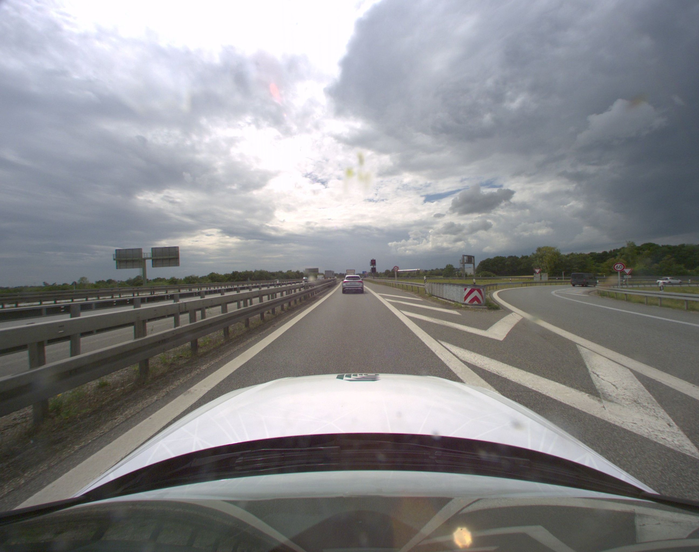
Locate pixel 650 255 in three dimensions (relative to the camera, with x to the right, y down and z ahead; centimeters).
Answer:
(8116, -524, 7173)

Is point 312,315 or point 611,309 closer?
point 312,315

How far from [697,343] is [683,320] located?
17.5ft

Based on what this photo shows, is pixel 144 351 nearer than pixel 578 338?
Yes

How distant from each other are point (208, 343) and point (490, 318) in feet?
28.1

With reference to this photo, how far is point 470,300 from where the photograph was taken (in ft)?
39.4

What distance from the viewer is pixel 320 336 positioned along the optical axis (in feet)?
22.1

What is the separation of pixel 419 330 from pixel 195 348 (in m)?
5.36

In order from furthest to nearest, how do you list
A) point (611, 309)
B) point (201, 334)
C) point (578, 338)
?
point (611, 309) → point (578, 338) → point (201, 334)

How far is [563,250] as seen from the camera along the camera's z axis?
250ft

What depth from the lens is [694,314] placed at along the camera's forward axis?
10.9 metres

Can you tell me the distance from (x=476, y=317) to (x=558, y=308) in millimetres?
5982

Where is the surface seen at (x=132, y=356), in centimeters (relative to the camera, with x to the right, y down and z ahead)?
(-304, 111, 358)

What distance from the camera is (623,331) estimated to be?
7.08 meters

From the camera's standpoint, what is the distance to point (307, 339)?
6418 millimetres

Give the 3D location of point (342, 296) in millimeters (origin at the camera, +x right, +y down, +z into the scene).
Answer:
(-944, 1667, 20142)

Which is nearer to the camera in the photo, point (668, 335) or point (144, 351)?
point (144, 351)

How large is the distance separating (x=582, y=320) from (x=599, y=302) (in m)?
11.1

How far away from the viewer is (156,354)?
396cm

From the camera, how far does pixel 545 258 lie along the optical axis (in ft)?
255

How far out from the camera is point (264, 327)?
8.43 meters

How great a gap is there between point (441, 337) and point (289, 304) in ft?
29.7

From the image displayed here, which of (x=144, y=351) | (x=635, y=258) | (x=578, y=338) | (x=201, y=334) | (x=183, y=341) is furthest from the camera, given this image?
(x=635, y=258)
